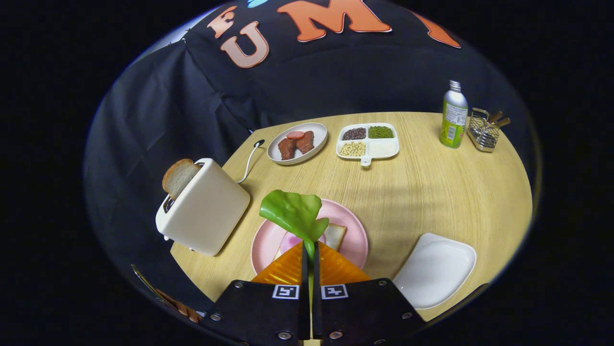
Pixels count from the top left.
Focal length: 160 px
Operator: Give the 3D distance separating the cream toaster at 204,209 and the bread slice at 179,177.
Robot: Going straight from the cream toaster at 204,209 to the bread slice at 179,177 covers 92 mm.
Operator: Tell me the distance between the leafy greens at 292,211 and the point at 289,240.
Robot: The distance of the leafy greens at 292,211 from the point at 289,240 is about 133 mm.
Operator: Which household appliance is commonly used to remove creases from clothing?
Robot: An iron
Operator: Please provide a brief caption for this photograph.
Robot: Gripper preparing a sandwich
Operator: what depth is the pink plate at 356,236 at
Robot: The depth at the pink plate at 356,236 is 228 mm.
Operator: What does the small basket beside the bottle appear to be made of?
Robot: It appears to be made of metal wire.
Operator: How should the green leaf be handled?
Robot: It should be gripped gently so that it does not tear or bruise.
Operator: How far is the pink plate at 356,236 located from the round wooden table at 422,192?
Robot: The round wooden table at 422,192 lies at a distance from the pink plate at 356,236 of about 160 mm.
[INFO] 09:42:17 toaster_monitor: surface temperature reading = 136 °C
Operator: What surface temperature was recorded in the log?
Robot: 136 °C
